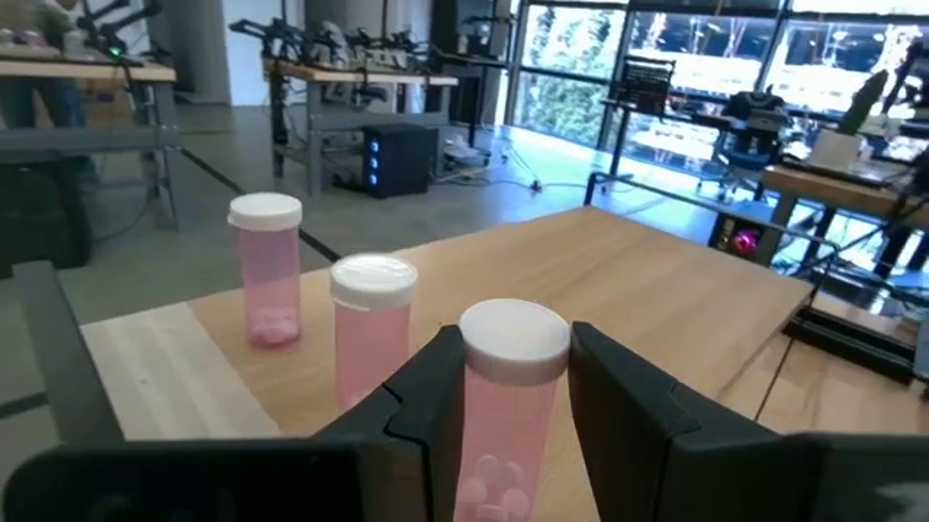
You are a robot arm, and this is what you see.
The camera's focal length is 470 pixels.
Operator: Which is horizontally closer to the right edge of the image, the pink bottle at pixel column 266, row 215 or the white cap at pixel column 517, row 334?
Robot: the white cap
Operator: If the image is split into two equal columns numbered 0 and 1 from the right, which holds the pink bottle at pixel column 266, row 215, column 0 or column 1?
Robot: column 1
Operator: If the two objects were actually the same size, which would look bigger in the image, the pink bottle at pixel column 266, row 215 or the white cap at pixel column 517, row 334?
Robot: the white cap
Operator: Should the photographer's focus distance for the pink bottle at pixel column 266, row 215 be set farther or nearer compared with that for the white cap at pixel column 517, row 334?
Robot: farther
